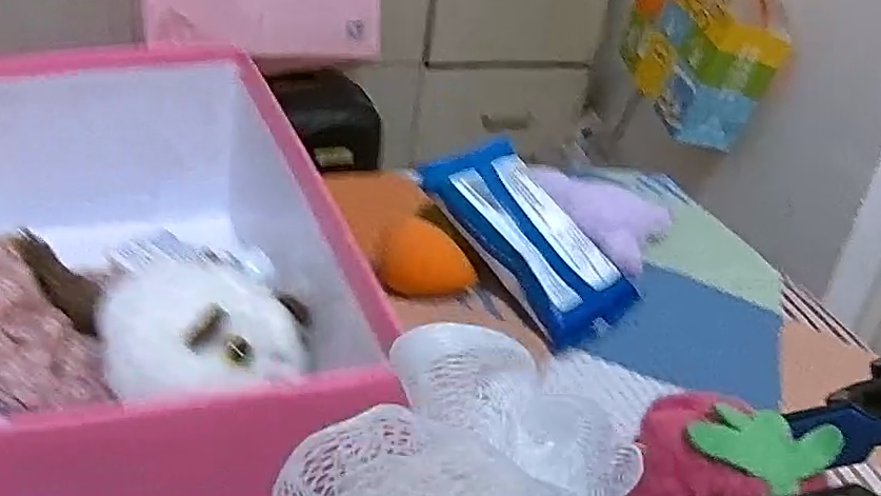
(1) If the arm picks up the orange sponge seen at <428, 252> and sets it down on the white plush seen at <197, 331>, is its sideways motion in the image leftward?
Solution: yes
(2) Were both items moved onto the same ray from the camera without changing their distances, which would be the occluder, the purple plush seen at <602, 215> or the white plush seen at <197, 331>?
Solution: the white plush
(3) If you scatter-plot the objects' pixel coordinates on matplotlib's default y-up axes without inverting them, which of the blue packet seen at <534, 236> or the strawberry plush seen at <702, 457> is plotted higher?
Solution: the strawberry plush
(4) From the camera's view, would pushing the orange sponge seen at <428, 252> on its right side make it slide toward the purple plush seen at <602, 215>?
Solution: no
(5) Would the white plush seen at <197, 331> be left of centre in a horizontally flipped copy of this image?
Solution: no
